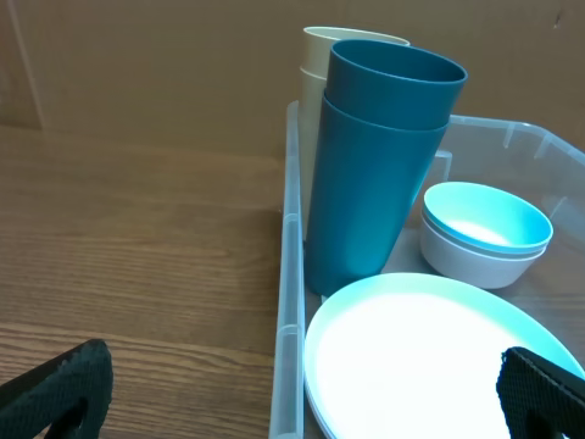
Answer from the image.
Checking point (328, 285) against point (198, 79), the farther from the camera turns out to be point (198, 79).
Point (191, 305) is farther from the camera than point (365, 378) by 6.6cm.
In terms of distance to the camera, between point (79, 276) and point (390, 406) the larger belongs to point (79, 276).
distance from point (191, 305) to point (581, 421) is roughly 30.4cm
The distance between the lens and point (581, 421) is 6.6cm.
